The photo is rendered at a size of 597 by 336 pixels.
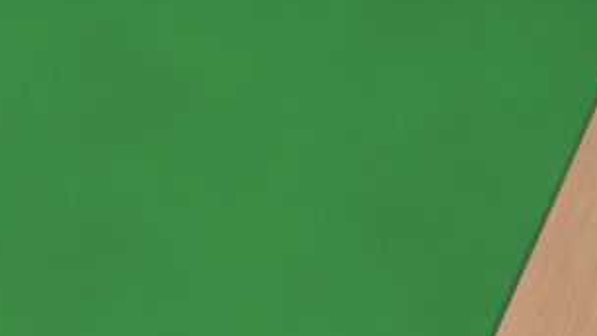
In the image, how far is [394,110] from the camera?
26.2cm

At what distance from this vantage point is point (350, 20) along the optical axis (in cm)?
27.3

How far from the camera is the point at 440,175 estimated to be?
0.26m

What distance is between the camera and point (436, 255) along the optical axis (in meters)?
0.24

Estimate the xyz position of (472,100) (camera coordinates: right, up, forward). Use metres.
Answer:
(0.047, 0.018, 0.269)

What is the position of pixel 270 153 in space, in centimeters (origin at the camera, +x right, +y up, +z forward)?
(-0.7, 0.4, 24.8)

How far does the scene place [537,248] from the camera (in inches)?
51.09

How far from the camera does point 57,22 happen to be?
253mm

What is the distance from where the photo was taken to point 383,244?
0.24 m

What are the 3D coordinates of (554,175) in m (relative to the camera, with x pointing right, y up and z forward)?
(0.066, -0.002, 0.263)

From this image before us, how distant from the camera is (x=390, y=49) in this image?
0.27 metres

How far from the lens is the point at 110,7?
0.849ft
